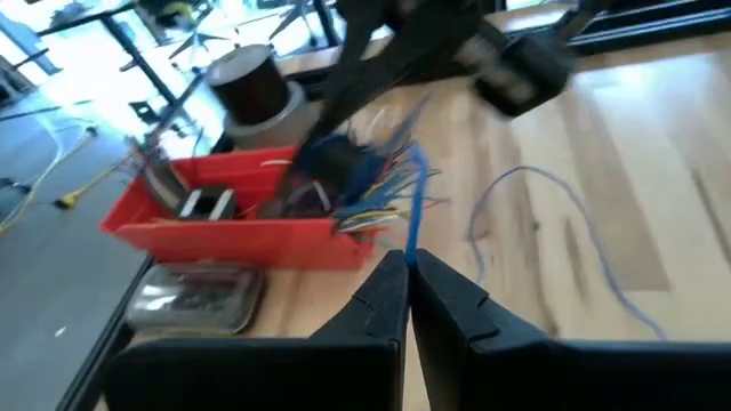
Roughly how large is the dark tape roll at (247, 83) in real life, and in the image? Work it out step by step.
Physical span ≈ 9.2 cm
Edge pixels: (220, 100), (278, 71)
Apparent span = √((278 - 220)² + (100 - 71)²) = 65 px
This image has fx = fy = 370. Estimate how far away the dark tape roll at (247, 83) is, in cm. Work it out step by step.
Distance from the camera = focal length · physical span / apparent span = 370 · 9.2 / 65 = 52.4 cm
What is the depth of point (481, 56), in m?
0.20
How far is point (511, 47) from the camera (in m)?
0.19
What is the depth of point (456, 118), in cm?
50.2
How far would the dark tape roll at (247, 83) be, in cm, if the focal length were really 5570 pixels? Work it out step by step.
Distance from the camera = focal length · physical span / apparent span = 5570 · 9.2 / 65 = 788.4 cm
